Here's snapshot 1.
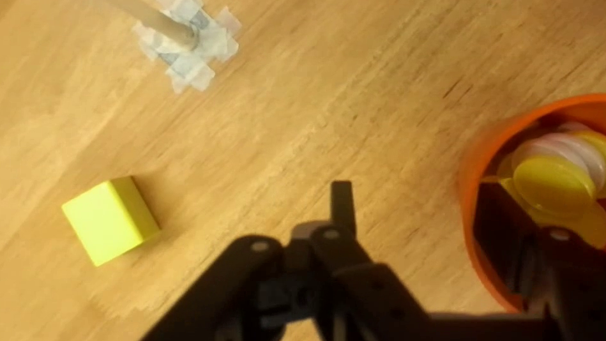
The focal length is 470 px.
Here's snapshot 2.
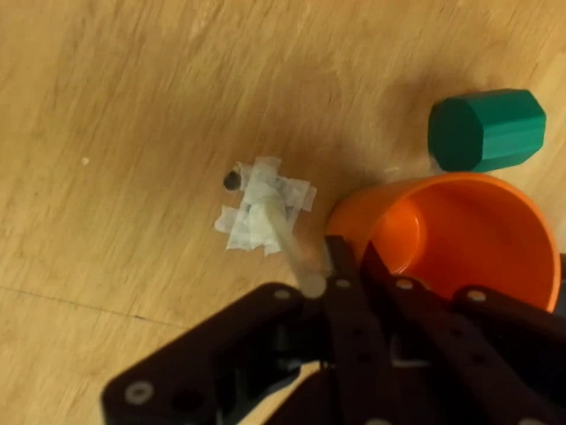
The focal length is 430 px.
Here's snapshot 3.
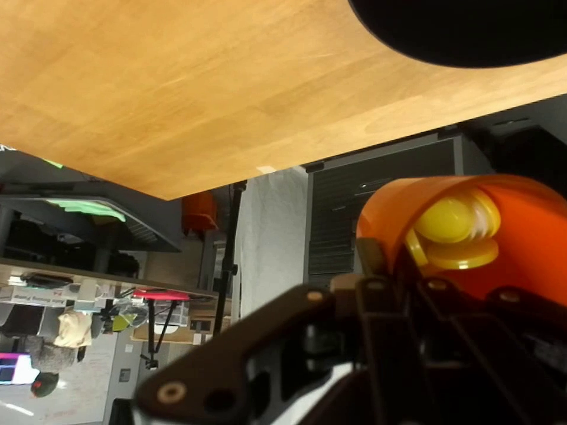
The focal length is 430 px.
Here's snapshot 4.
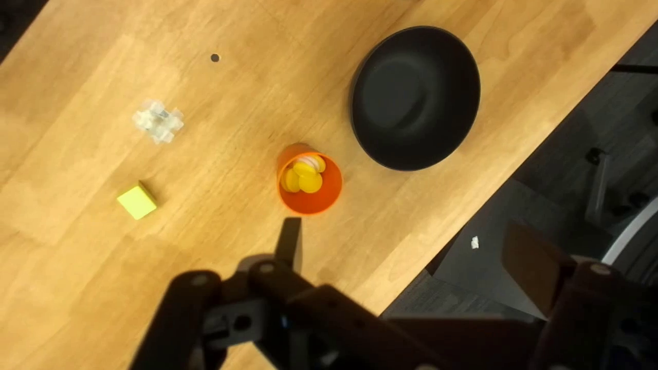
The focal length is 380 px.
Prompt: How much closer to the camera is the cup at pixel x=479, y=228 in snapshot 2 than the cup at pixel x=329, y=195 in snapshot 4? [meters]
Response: 0.256 m

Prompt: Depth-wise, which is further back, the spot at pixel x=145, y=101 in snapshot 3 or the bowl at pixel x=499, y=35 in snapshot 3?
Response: the spot at pixel x=145, y=101 in snapshot 3

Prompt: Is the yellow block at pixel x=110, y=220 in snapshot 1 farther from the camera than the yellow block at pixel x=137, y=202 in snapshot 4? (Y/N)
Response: N

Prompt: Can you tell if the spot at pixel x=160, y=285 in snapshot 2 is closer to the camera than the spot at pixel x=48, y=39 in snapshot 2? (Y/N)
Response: N

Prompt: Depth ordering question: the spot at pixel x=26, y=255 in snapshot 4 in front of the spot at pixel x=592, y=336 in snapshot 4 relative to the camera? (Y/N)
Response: N

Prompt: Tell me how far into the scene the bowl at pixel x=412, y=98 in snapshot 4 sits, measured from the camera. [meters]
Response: 0.512 m

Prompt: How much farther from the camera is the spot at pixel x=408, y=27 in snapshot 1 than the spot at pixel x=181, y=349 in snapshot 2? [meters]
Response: 0.119 m

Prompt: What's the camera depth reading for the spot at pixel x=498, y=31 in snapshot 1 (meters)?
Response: 0.208 m

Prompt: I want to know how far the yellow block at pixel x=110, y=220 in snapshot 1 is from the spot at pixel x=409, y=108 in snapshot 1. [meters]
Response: 0.152 m

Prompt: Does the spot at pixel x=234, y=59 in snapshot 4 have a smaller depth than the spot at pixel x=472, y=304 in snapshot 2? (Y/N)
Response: N

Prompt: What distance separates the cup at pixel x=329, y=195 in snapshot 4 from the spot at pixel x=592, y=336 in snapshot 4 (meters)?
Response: 0.381 m

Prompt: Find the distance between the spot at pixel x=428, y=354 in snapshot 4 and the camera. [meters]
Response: 0.073 m

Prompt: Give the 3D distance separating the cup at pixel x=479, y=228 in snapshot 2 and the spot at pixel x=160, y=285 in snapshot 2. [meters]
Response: 0.152 m

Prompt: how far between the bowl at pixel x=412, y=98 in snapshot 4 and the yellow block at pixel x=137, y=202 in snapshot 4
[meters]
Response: 0.371 m

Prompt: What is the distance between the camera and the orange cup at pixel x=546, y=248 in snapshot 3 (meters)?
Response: 0.177 m

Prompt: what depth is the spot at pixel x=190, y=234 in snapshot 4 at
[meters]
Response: 0.502 m

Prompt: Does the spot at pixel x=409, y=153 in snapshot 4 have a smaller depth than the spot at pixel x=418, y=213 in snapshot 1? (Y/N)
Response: N

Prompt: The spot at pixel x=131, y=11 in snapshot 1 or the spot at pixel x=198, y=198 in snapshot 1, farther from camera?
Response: the spot at pixel x=198, y=198 in snapshot 1

